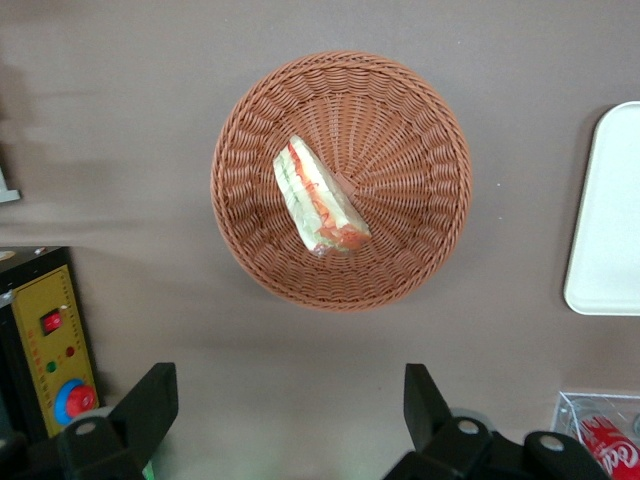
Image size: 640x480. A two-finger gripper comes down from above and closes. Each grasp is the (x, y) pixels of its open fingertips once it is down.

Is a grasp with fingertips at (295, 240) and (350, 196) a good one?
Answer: Yes

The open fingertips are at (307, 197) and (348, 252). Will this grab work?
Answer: No

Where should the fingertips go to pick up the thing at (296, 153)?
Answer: [[293, 234], [349, 197]]

